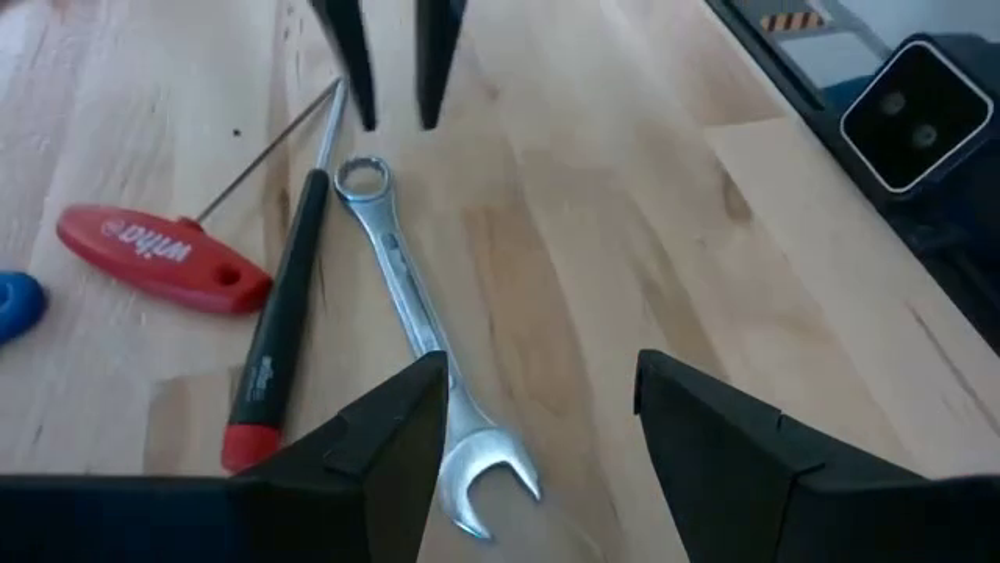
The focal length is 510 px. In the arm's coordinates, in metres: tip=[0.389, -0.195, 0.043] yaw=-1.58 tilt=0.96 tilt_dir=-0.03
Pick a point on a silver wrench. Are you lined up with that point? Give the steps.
Silver wrench: pixel (417, 319)
Going straight down, the gripper lands at: (532, 442)
Offset right in the image ≈ -0.036 m
Offset up in the image ≈ 0.038 m
Image right, in the arm's axes = (cos(yaw), sin(yaw)) = (cos(-1.58), sin(-1.58)) = (-0.009, -1.000)
Image up, in the arm's axes = (-sin(yaw), cos(yaw)) = (1.000, -0.009)
Move = offset right × image right + offset up × image up = -0.036 × (-0.009, -1.000) + 0.038 × (1.000, -0.009) = (0.038, 0.036) m
New position = tip + move = (0.389, -0.195) + (0.038, 0.036) = (0.427, -0.159) m
Length of the move = √(0.038² + 0.036²) = 0.052 m
Lined up (within 0.02 m)? 0.052 ≥ 0.02, so no
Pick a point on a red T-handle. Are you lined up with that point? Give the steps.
Red T-handle: pixel (161, 257)
Going straight down, the gripper lands at: (532, 442)
Offset right in the image ≈ -0.116 m
Offset up in the image ≈ 0.050 m
Image right, in the arm's axes = (cos(yaw), sin(yaw)) = (cos(-1.58), sin(-1.58)) = (-0.009, -1.000)
Image up, in the arm's axes = (-sin(yaw), cos(yaw)) = (1.000, -0.009)
Move = offset right × image right + offset up × image up = -0.116 × (-0.009, -1.000) + 0.050 × (1.000, -0.009) = (0.051, 0.116) m
New position = tip + move = (0.389, -0.195) + (0.051, 0.116) = (0.440, -0.079) m
Length of the move = √(0.051² + 0.116²) = 0.127 m
Lined up (within 0.02 m)? 0.127 ≥ 0.02, so no
